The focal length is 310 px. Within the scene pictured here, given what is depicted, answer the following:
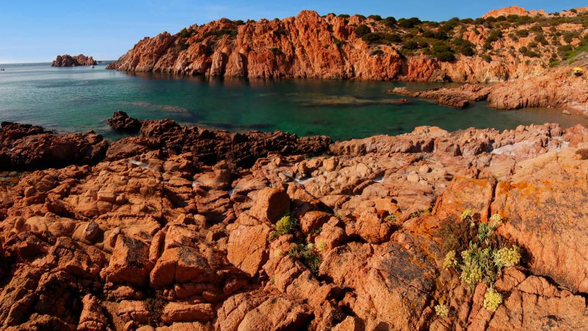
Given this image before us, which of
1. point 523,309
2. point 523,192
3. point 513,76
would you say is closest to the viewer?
point 523,309

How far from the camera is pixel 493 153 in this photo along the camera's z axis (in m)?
22.6

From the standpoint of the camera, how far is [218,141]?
87.8ft

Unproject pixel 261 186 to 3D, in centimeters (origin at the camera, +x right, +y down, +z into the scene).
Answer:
(-203, 126, 1915)

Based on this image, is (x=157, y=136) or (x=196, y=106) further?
(x=196, y=106)

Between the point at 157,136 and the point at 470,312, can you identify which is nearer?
the point at 470,312

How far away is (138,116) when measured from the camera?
3900 cm

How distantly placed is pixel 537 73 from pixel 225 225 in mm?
68822

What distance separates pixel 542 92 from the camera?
41458mm

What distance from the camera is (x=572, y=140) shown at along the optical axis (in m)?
22.2

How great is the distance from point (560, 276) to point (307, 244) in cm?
644

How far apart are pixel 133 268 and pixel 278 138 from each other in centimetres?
2028

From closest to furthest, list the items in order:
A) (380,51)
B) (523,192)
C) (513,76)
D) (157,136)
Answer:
(523,192)
(157,136)
(513,76)
(380,51)

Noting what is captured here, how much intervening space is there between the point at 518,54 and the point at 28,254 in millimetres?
81777

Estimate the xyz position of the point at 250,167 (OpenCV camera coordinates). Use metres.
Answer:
(-3.49, 0.12, 24.63)

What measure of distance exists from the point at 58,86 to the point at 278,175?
2850 inches

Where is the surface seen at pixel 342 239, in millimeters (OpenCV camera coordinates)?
(1506, 2334, 9764)

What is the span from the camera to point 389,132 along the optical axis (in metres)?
32.6

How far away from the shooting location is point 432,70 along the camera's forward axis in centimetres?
6917

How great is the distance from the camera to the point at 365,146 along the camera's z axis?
85.8 feet

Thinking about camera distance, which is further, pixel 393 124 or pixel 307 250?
pixel 393 124

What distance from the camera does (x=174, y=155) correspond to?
23388 millimetres

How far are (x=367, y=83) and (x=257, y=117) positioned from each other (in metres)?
37.5
